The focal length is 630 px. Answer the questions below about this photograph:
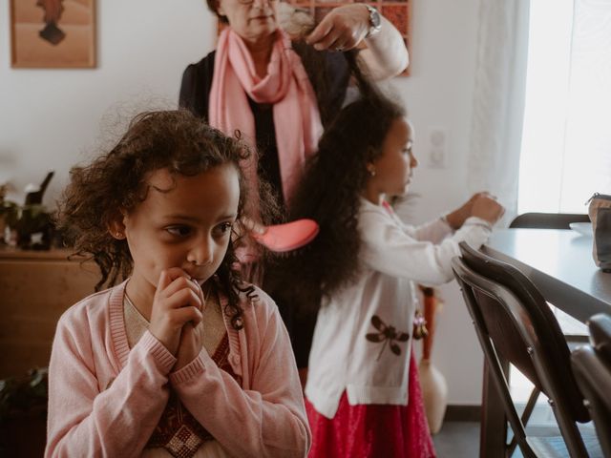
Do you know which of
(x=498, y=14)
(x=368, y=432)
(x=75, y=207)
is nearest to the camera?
(x=75, y=207)

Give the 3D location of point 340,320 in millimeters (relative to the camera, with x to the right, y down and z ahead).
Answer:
(86, 225, 1547)

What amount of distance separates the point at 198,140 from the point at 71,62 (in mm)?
2003

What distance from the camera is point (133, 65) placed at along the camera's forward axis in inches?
99.6

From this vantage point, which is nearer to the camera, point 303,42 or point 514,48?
point 303,42

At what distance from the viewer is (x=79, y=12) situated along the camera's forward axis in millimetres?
2514

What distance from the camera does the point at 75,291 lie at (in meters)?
2.27

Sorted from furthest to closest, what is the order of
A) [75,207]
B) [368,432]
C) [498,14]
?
[498,14] → [368,432] → [75,207]

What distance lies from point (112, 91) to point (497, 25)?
154 centimetres

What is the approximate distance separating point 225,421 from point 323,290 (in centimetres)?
81

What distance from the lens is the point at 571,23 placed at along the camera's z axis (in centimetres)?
239

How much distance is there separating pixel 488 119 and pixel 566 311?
1.79 meters

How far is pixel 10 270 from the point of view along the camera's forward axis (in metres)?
2.27

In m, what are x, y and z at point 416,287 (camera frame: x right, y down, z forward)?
(0.44, 0.23, 2.45)

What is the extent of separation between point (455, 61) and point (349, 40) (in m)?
1.28

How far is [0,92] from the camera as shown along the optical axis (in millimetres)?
2594

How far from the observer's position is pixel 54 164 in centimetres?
260

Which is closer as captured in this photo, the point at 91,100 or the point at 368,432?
the point at 368,432

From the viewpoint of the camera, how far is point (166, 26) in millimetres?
2510

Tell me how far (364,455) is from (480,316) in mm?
660

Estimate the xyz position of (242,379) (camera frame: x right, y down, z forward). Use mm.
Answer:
(-84, 198, 823)

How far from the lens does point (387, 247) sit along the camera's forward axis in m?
1.49
